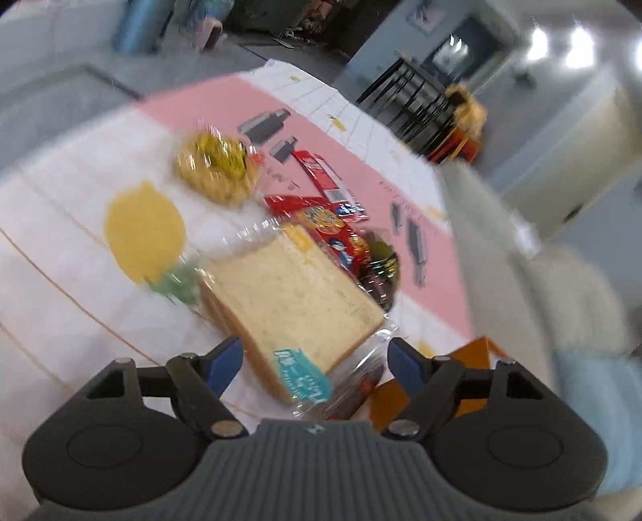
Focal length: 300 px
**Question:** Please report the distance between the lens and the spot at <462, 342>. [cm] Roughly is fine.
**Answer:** Relative to the camera, the spot at <462, 342> sits at a depth of 34 centimeters.

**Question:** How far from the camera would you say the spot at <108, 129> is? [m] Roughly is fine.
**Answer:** The camera is separated from the spot at <108, 129> by 0.21 meters.

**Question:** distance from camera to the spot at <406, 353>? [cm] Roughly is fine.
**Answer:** In this image, the depth of the spot at <406, 353> is roughly 11 centimeters.

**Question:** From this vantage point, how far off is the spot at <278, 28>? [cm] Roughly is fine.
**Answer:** The spot at <278, 28> lies at roughly 256 centimeters from the camera.

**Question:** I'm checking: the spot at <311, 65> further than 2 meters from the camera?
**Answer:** yes

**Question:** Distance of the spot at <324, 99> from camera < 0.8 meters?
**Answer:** yes

